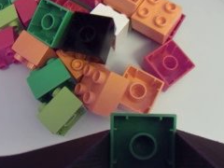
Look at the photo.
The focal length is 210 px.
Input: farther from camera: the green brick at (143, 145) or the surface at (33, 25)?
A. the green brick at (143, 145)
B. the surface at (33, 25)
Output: B.
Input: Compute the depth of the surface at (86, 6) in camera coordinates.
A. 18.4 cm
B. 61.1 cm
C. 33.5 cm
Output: A.
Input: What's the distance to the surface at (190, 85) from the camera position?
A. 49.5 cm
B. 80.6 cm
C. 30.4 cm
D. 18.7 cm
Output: D.
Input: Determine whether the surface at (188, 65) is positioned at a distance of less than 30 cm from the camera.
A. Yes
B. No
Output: A.
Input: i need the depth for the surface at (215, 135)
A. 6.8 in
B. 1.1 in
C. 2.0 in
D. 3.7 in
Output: A.
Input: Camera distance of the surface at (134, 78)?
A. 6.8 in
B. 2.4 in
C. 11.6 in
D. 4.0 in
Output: A.
